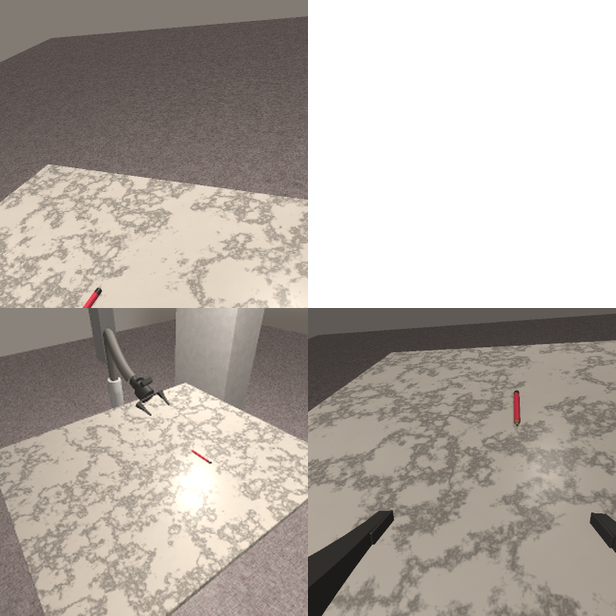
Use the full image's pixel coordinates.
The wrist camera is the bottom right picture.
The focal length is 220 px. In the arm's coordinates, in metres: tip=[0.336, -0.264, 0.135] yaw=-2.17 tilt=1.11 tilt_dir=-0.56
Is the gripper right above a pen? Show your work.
Pen: pixel (516, 408)
Where the gripper would land if lowered vertically: (499, 579)
Offset right in the image ≈ 0.037 m
Offset up in the image ≈ 0.269 m
Image right, in the arm's axes = (cos(yaw), sin(yaw)) = (cos(-2.17), sin(-2.17)) = (-0.564, -0.826)
Image up, in the arm's axes = (-sin(yaw), cos(yaw)) = (0.826, -0.564)
Move = offset right × image right + offset up × image up = 0.037 × (-0.564, -0.826) + 0.269 × (0.826, -0.564) = (0.201, -0.182) m
New position = tip + move = (0.336, -0.264) + (0.201, -0.182) = (0.537, -0.446) m
Length of the move = √(0.201² + (-0.182)²) = 0.271 m
Lined up (within 0.02 m)? 0.271 ≥ 0.02, so no
